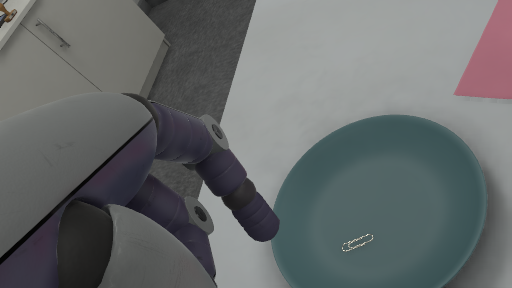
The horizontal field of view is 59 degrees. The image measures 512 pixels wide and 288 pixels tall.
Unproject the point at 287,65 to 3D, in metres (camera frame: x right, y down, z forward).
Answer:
(0.040, -0.099, 0.567)

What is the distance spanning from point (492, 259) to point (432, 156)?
3.68 inches

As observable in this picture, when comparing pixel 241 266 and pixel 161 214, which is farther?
pixel 241 266

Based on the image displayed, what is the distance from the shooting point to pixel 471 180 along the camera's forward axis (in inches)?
13.05

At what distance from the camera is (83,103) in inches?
4.26

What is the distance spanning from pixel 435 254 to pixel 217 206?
23.9 centimetres

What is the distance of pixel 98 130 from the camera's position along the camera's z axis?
100 mm

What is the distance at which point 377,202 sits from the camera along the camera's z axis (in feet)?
1.240

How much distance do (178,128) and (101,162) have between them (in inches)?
2.33

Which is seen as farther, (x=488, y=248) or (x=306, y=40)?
(x=306, y=40)

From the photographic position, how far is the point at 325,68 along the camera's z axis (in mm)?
523

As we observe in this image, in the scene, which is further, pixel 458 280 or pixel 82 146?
pixel 458 280

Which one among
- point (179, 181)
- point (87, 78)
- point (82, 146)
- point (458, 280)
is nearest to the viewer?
point (82, 146)

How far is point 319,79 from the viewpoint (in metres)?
0.517

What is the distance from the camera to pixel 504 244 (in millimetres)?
309

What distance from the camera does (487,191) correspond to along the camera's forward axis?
337mm

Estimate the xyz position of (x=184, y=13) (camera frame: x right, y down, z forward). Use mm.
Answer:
(-444, -810, 2795)

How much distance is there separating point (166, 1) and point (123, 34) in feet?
2.857

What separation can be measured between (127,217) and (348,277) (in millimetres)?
299

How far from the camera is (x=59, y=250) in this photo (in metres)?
0.074

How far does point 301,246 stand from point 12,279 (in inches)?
13.50

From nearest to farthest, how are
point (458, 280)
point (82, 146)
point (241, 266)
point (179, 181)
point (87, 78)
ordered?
1. point (82, 146)
2. point (458, 280)
3. point (241, 266)
4. point (179, 181)
5. point (87, 78)

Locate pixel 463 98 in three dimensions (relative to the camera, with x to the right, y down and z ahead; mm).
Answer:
(182, -40, 395)
